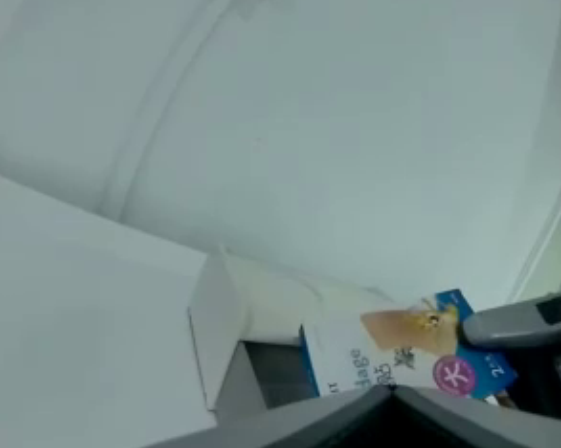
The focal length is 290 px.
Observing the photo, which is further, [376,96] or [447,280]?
[447,280]

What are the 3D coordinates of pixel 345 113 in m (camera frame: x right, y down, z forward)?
(0.128, -0.238, 0.596)

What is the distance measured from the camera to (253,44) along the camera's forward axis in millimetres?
490

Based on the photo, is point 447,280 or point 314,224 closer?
point 314,224

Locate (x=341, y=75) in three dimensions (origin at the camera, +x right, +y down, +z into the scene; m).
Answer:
(0.109, -0.308, 0.561)

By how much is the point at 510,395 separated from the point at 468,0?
0.921 meters

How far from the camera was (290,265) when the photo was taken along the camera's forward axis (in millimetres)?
679

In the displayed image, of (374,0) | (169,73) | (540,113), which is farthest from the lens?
(540,113)

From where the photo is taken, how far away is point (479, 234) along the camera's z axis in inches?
38.22

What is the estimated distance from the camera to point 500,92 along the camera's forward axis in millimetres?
737

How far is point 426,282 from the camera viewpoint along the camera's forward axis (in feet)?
3.045

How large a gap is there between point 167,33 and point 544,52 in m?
1.291

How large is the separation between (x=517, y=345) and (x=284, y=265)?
1.800ft

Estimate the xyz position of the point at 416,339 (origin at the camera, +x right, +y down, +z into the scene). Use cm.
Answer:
(9.1, 8.3, 17.8)

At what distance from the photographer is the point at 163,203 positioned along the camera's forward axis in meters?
0.535

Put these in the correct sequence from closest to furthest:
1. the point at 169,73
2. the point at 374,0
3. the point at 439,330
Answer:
the point at 439,330 → the point at 169,73 → the point at 374,0

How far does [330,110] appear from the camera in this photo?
0.581 m

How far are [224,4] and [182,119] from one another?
0.664 feet

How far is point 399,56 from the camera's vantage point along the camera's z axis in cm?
58.1

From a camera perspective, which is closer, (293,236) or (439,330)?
(439,330)

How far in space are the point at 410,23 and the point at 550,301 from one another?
67.8cm

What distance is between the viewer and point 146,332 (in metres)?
0.273

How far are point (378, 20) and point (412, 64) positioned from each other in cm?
13.9
